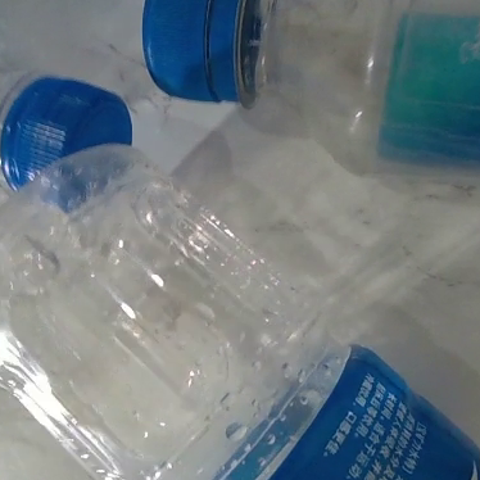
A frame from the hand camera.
Is a rightward move in the image the correct choice for getting from the blue cap seen at (57, 118) to the blue-labelled bottle seen at (467, 57)?
1) yes
2) no
Answer:
1) yes
After swapping the blue-labelled bottle seen at (467, 57) with the blue cap seen at (57, 118), is the blue cap seen at (57, 118) on the right or left side of the blue-labelled bottle seen at (467, 57), as seen by the camera?
1) left
2) right
Answer:
2) right
